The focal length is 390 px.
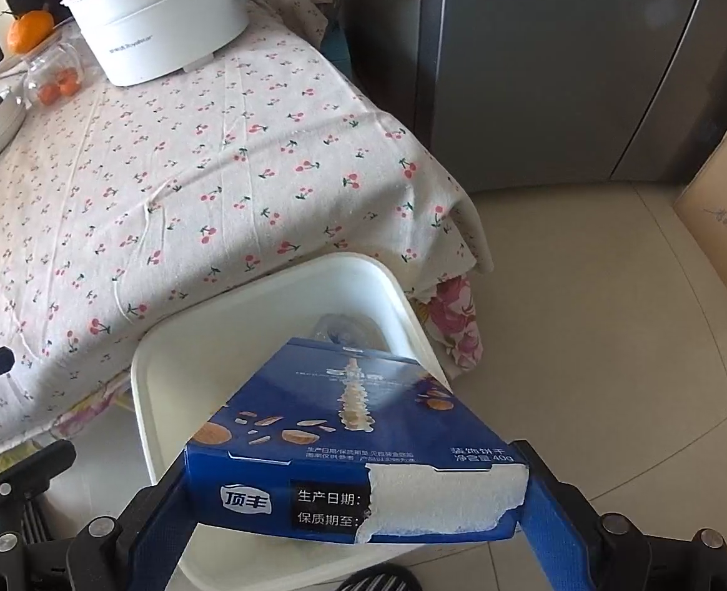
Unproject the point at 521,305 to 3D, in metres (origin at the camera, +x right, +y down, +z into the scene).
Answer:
(0.249, 0.012, 0.570)

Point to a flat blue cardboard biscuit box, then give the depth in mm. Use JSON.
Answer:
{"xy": [350, 438], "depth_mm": 101}

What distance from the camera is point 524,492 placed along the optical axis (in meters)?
0.09

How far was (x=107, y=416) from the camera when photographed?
0.50 meters

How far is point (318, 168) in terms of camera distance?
0.918 ft

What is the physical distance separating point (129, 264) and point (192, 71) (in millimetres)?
303

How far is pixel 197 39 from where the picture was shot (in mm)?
364

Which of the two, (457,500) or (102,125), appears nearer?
(457,500)

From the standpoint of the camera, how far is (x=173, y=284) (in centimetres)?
24.5

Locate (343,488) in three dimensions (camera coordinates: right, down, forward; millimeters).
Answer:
(-5, 45, 82)

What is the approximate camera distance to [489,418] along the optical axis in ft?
1.61

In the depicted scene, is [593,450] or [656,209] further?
[656,209]

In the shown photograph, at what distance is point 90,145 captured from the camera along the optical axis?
0.35 m

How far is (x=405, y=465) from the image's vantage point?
0.277ft

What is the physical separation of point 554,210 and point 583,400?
0.36m

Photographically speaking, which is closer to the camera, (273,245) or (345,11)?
(273,245)

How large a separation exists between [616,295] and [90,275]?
743 millimetres

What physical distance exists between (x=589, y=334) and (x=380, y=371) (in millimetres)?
501
